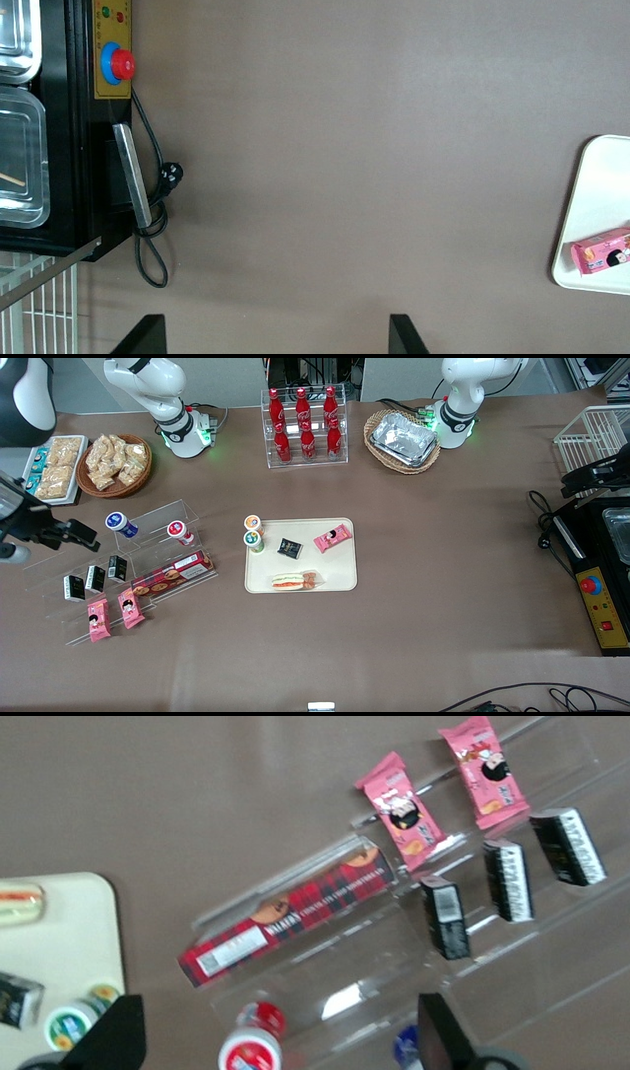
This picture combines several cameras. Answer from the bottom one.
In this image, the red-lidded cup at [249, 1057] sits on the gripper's left.
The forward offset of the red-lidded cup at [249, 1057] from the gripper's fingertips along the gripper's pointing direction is 25 cm.
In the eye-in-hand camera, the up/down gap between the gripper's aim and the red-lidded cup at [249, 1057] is 18 cm down.
